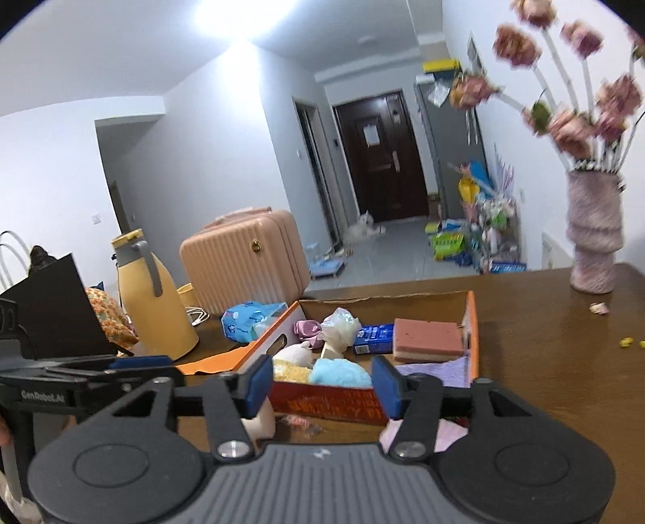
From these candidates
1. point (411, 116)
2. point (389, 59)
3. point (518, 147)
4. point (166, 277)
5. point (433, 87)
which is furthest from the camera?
point (411, 116)

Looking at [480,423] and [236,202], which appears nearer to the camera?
[480,423]

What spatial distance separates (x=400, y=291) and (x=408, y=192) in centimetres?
425.4

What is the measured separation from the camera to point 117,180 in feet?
11.468

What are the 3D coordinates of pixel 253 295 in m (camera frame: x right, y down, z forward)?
(-0.170, 0.011, 0.712)

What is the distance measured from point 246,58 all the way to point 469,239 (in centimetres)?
284.3

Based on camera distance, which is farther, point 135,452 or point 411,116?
point 411,116

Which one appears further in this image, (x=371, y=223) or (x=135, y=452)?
(x=371, y=223)

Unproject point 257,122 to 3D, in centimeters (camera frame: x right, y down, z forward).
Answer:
(-65.5, -165.7, 256.6)

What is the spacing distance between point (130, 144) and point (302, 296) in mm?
4091

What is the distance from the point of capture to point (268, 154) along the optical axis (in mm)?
2685

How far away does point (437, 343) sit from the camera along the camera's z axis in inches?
15.57

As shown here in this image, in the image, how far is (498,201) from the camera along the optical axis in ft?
5.624

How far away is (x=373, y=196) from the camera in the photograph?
4660 millimetres

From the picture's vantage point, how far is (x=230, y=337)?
65.6 cm

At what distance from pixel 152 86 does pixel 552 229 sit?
154.22 inches

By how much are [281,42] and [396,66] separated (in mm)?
2027

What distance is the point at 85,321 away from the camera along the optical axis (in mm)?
478

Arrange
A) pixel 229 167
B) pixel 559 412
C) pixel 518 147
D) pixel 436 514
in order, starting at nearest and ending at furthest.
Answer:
pixel 436 514 < pixel 559 412 < pixel 518 147 < pixel 229 167

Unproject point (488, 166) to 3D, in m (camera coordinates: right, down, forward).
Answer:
(1.555, -1.176, 2.345)

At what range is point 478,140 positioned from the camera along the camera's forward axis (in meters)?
2.366

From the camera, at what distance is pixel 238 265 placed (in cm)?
68.8

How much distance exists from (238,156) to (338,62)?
92.52 inches
